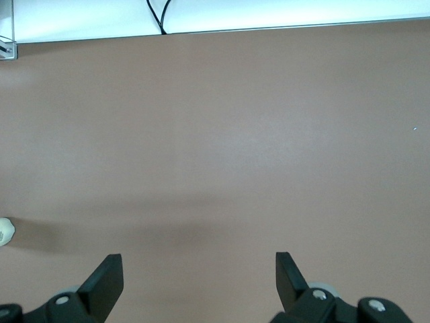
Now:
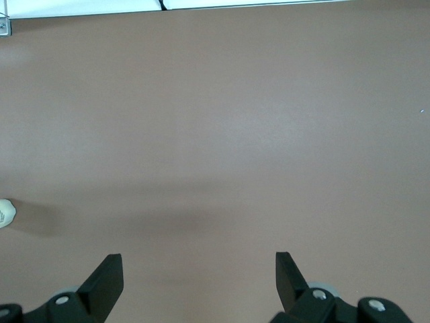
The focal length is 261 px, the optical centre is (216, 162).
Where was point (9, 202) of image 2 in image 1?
[8, 220]
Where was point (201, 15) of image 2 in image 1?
[199, 38]
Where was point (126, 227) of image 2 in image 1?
[125, 245]
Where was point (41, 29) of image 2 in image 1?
[46, 53]
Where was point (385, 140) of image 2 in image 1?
[381, 157]
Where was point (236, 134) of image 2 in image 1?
[234, 152]
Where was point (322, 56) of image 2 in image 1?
[317, 77]
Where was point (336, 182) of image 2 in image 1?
[333, 198]
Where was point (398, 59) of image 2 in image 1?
[390, 79]
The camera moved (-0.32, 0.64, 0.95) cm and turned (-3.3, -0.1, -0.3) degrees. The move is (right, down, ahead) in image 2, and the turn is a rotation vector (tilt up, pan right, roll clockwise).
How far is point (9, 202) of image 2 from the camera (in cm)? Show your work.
Same point in image 1: (8, 220)
Lens distortion: small
Without the rotation = (8, 220) rotated by (3.3, 0.1, 0.3) degrees = (11, 203)
Parallax in x = 11 - 9 = 2 px, too small to triangulate
Estimated depth ≈ 64.6 cm
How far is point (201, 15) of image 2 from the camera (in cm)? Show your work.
Same point in image 1: (199, 38)
Lens distortion: small
Without the rotation = (199, 38) rotated by (3.3, 0.1, 0.3) degrees = (200, 19)
Parallax in y = 19 - 15 = 4 px, too small to triangulate
Estimated depth ≈ 61.5 cm
